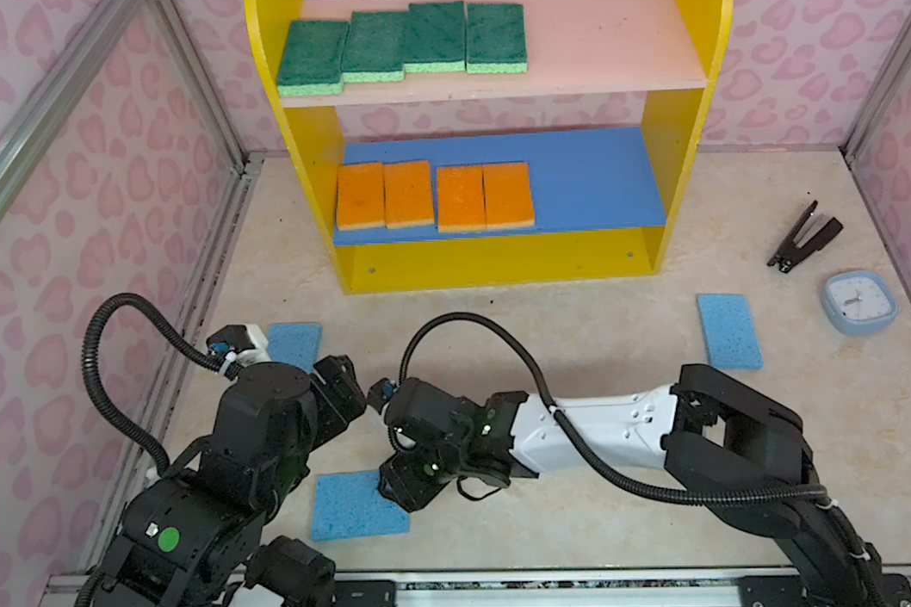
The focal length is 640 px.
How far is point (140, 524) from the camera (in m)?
0.457
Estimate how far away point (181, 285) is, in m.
1.095
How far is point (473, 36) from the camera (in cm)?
76.4
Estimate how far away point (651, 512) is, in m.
0.825
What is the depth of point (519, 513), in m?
0.825
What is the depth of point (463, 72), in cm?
74.7
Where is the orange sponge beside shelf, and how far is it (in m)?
(509, 200), 0.950 m
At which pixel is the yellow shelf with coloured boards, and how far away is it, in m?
(557, 129), 1.218 m
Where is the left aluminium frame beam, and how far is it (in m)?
(98, 34), 0.826 m
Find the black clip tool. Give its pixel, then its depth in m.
(791, 252), 1.050 m
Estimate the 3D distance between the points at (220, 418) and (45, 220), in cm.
47.6
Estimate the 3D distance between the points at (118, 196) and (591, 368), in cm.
73.2
